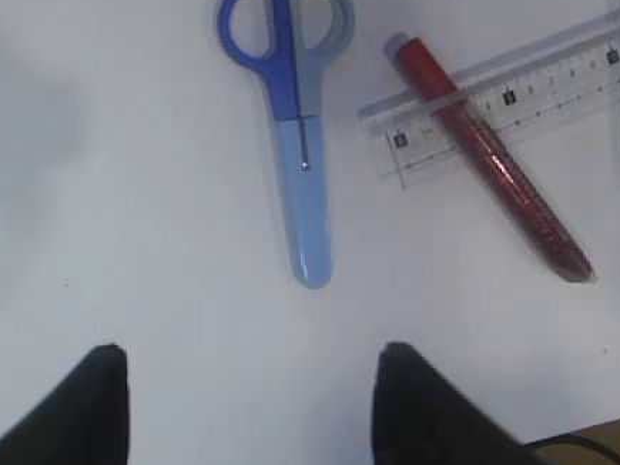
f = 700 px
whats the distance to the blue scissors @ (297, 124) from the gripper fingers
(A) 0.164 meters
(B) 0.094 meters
(A)
